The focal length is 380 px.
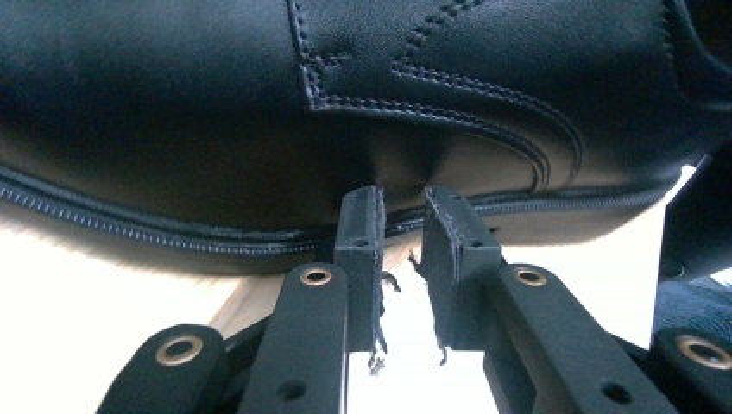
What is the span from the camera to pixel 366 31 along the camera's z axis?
0.265 ft

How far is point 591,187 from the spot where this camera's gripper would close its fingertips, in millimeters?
77

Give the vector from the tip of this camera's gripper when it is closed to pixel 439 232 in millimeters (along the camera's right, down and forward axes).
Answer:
(8, -2, -26)

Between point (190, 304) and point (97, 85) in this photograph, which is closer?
point (97, 85)

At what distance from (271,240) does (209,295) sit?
2.2 centimetres

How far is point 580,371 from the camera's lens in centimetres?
5.0

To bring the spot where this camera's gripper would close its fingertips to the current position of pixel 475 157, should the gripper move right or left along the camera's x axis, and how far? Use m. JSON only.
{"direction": "right", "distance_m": 0.021}

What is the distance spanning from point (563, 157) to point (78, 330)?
14.8 centimetres

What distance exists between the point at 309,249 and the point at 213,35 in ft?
0.198

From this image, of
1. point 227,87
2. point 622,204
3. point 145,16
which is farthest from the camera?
point 622,204

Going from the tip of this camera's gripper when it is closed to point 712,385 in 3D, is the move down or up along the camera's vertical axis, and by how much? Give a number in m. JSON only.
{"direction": "down", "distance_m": 0.017}

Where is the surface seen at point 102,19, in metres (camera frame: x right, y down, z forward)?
(-0.052, -0.037, 0.074)

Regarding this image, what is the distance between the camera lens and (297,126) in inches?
3.91

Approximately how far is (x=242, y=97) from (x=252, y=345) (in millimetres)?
62

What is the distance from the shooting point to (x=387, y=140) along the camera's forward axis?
93 millimetres

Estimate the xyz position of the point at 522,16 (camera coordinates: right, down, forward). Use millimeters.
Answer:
(42, -51, 100)

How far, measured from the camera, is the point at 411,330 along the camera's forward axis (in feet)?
0.361

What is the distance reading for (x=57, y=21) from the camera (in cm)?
7.7

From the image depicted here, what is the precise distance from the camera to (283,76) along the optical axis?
0.081 metres

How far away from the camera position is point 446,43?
8.4 centimetres

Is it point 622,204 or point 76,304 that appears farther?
point 622,204

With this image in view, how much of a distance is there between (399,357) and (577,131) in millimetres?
80

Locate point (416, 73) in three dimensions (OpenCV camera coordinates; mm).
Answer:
(12, -31, 86)

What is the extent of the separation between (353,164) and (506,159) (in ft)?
0.152

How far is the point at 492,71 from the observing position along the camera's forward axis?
0.293ft

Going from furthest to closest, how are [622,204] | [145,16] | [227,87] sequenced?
[622,204]
[227,87]
[145,16]
